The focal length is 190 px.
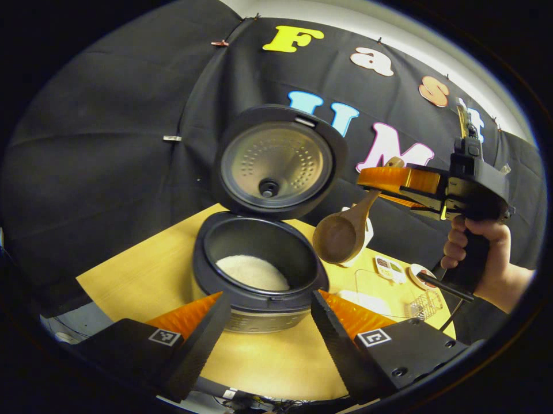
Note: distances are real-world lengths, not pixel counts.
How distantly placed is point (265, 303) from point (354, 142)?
80.5 centimetres

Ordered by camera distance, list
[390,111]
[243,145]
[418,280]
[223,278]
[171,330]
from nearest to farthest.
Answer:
[171,330] → [223,278] → [243,145] → [418,280] → [390,111]

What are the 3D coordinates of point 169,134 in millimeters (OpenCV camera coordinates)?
(-523, -410, 726)

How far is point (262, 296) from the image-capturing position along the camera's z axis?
0.212m

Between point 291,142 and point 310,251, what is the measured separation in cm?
22.9

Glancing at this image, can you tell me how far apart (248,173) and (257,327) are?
0.300m

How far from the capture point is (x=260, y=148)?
0.296 m

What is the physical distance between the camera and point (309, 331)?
0.298m

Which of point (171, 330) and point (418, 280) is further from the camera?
point (418, 280)

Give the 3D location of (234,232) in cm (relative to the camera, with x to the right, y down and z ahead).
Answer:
(-8.5, 5.8, 36.2)

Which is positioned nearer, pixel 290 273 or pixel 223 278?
pixel 223 278

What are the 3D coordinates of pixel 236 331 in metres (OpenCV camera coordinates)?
(-0.062, 0.224, 0.223)

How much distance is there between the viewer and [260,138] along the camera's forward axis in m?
0.278

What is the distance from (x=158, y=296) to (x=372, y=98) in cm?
111.0

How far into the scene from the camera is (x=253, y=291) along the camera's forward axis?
0.211 m

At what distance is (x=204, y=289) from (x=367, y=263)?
0.660 meters

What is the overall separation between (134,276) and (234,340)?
248 millimetres

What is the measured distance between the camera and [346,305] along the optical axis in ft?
0.352

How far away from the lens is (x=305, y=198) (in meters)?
0.386

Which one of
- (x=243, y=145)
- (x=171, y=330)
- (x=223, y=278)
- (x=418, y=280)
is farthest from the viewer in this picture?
(x=418, y=280)

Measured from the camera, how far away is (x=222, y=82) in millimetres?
735

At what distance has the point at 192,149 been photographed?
32.96 inches

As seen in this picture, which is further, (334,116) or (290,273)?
(334,116)
